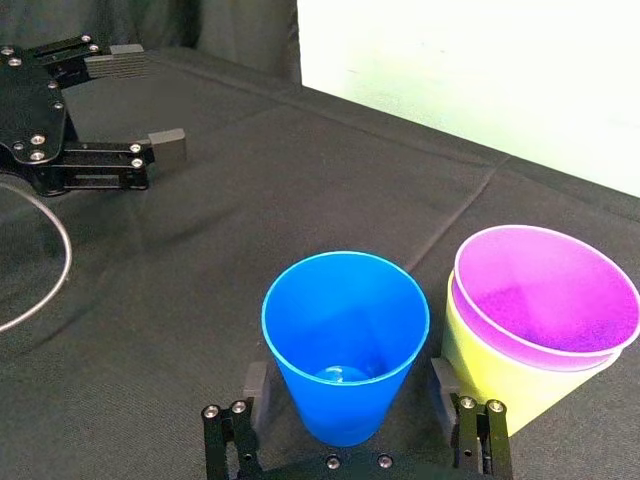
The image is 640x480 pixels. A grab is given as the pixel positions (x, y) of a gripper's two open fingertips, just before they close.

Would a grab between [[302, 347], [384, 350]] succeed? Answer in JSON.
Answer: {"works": false, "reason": "too_narrow"}

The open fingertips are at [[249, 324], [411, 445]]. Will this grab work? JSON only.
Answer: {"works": true}

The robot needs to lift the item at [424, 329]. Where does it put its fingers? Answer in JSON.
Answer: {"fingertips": [[246, 344], [443, 353]]}

